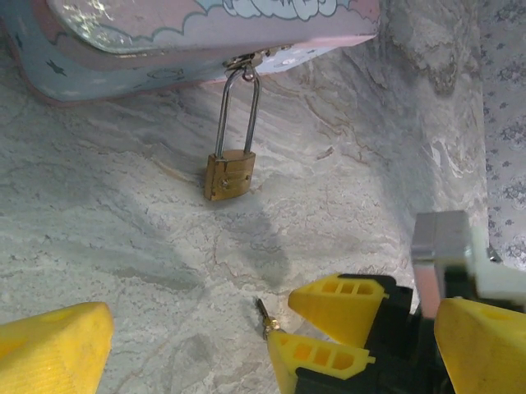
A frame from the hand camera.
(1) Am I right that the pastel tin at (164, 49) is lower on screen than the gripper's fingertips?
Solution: no
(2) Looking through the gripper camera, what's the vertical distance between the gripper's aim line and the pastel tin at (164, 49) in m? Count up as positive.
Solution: 0.070
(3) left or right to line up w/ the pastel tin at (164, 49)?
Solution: left
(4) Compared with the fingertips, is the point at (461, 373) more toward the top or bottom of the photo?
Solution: bottom
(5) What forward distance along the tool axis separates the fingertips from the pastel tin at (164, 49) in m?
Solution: 0.040
